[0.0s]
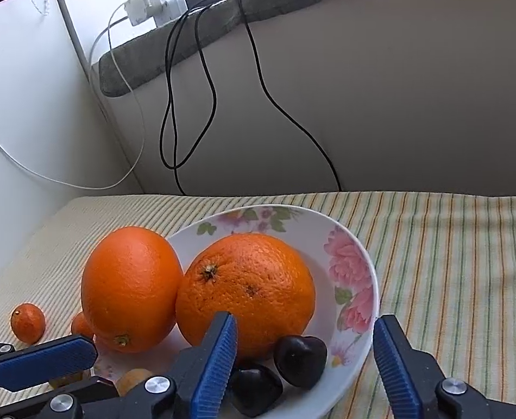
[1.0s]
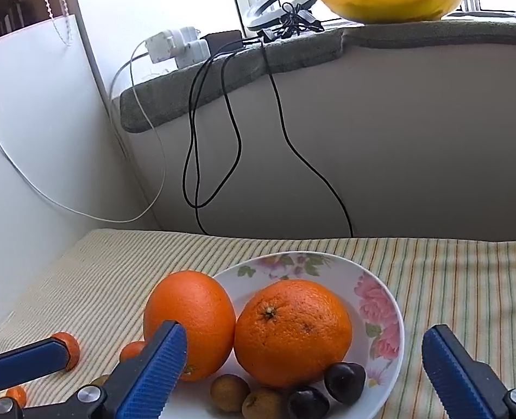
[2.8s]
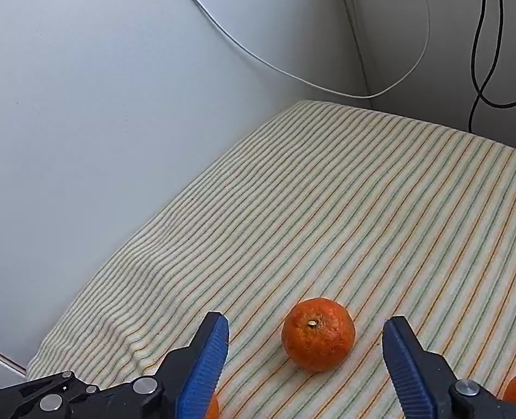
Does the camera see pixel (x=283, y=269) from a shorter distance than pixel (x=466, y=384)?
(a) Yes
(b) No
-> b
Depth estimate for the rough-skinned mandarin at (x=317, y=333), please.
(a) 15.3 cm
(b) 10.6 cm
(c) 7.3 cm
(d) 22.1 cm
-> a
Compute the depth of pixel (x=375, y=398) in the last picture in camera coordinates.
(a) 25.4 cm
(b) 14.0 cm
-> b
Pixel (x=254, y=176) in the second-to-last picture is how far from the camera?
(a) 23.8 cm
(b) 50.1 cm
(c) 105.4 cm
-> b
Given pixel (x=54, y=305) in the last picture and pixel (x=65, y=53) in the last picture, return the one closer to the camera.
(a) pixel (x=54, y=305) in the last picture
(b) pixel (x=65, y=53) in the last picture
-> b
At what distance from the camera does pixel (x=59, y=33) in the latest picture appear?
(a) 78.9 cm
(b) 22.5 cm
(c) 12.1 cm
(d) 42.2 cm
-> b
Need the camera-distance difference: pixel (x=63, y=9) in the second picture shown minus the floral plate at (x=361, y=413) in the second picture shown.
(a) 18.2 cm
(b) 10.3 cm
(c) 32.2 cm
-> c
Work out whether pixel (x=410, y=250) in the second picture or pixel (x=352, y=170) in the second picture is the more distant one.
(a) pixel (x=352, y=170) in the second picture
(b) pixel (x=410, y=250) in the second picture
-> a
